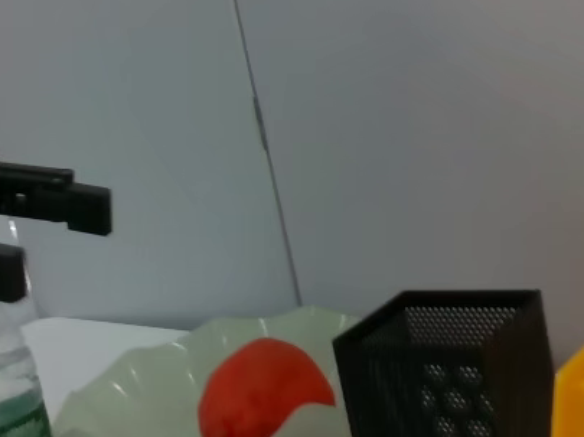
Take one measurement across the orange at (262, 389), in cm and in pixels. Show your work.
Actual size: about 7.7 cm
Endpoints: (199, 423), (314, 362)
Size in pixels = sqrt((314 - 199)^2 + (423 - 362)^2) = 130 px
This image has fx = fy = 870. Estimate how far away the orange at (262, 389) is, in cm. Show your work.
Distance = focal length * actual size / size in pixels = 870 * 7.7 / 130 = 51.5 cm
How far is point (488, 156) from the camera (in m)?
0.602
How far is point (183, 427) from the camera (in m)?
0.596
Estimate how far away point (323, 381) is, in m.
0.525
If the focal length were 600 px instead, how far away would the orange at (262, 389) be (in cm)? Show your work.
Distance = focal length * actual size / size in pixels = 600 * 7.7 / 130 = 35.5 cm
